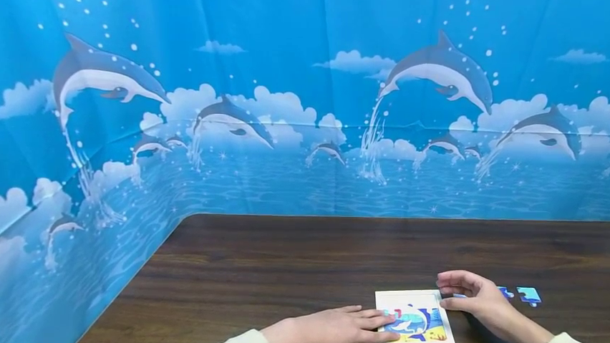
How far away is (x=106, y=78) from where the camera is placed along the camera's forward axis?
1.981 ft

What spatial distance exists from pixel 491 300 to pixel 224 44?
60.7 cm

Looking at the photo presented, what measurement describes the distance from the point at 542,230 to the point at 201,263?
694mm

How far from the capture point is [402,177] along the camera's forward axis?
2.234 ft

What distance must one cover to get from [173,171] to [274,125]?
0.254 metres

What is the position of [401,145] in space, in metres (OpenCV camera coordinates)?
(0.186, -0.056, 0.637)

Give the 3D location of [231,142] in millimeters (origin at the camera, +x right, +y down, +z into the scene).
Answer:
(-143, -64, 714)

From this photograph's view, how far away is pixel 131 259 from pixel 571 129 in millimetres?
846

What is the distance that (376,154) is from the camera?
0.657 meters

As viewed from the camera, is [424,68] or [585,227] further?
[585,227]

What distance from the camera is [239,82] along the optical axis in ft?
2.101

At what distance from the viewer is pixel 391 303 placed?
53.1cm

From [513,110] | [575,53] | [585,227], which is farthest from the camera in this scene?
[585,227]

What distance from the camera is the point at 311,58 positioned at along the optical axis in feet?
1.912

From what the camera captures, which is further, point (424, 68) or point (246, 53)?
point (246, 53)

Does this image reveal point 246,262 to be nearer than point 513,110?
No

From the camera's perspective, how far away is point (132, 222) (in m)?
0.689

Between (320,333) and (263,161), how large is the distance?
1.311 feet

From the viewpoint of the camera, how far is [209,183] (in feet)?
2.572

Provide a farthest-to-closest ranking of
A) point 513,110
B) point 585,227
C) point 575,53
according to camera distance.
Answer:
1. point 585,227
2. point 513,110
3. point 575,53

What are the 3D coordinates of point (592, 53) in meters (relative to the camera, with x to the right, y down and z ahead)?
(0.447, -0.208, 0.469)

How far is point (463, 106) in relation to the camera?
56.7 centimetres

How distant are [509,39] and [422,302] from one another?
1.599 ft
